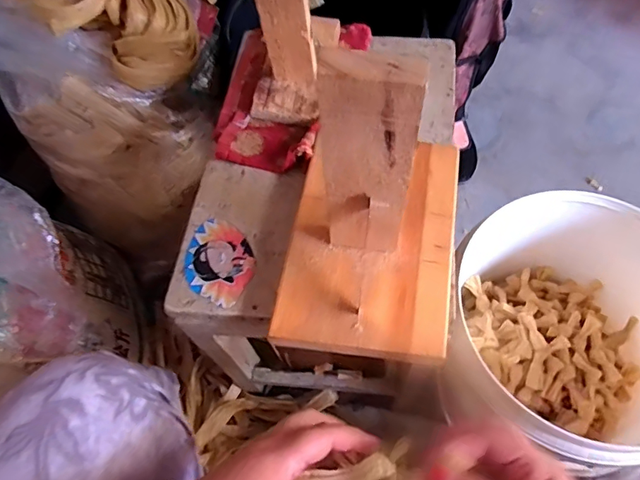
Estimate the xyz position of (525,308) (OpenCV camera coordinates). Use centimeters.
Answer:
(28.0, 9.3, 63.0)

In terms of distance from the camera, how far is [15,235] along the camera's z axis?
55.9 centimetres

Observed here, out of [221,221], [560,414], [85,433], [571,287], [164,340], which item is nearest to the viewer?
[85,433]

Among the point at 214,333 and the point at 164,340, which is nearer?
the point at 214,333

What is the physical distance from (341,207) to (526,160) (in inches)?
30.37

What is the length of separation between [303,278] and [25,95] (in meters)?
0.497

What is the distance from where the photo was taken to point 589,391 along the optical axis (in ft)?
1.956

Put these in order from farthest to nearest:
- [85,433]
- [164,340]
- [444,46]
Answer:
[164,340]
[444,46]
[85,433]

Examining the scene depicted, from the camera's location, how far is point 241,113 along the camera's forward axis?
51.6cm

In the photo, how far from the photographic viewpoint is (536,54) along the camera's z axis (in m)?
1.090

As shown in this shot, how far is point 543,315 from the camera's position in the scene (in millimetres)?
626

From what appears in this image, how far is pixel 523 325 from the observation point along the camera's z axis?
60.9 cm

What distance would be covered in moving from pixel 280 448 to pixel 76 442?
0.145m

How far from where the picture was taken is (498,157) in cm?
99.5

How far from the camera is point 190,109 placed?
708mm

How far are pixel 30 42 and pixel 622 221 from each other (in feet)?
2.621

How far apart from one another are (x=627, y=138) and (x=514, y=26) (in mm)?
396

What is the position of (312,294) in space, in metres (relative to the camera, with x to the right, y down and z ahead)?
(-0.006, 0.044, 0.388)

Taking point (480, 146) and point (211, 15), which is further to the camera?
point (480, 146)

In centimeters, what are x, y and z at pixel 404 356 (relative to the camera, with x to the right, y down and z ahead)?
(6.6, 9.0, 36.7)

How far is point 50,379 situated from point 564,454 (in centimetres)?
45.5

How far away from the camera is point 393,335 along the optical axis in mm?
368

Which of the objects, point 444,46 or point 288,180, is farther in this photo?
point 444,46
